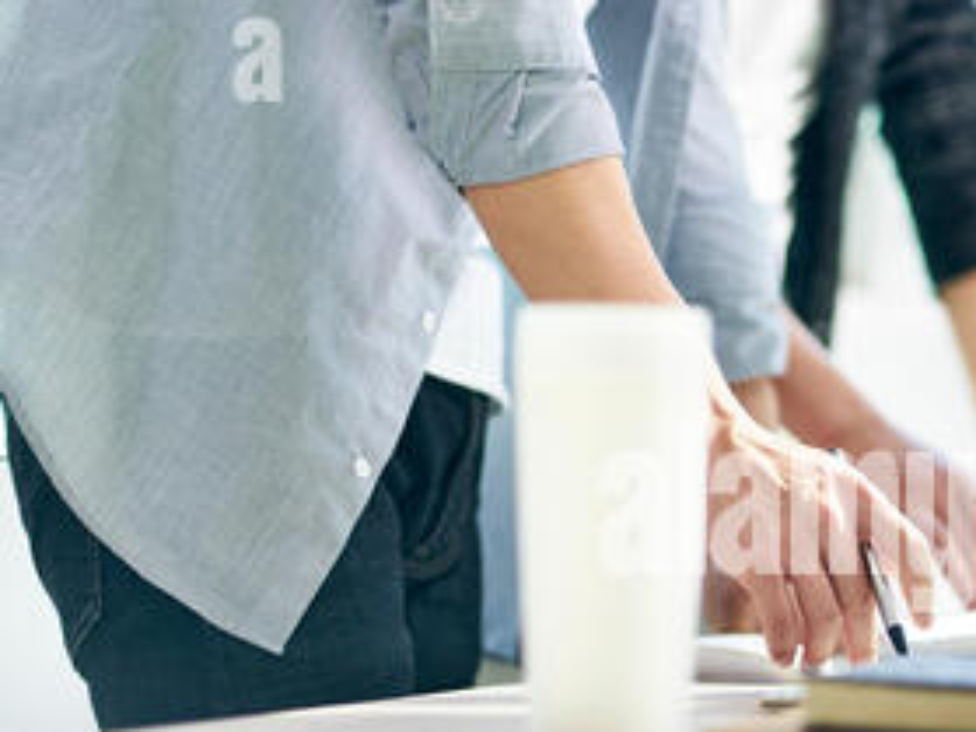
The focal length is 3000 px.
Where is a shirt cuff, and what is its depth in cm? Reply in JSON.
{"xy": [519, 124], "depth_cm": 150.4}
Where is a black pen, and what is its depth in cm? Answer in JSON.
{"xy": [886, 597], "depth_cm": 143.0}
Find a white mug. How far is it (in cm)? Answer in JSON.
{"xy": [613, 523], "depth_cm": 113.8}
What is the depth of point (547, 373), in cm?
113.6
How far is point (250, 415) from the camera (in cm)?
163.6
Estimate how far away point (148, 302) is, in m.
1.636
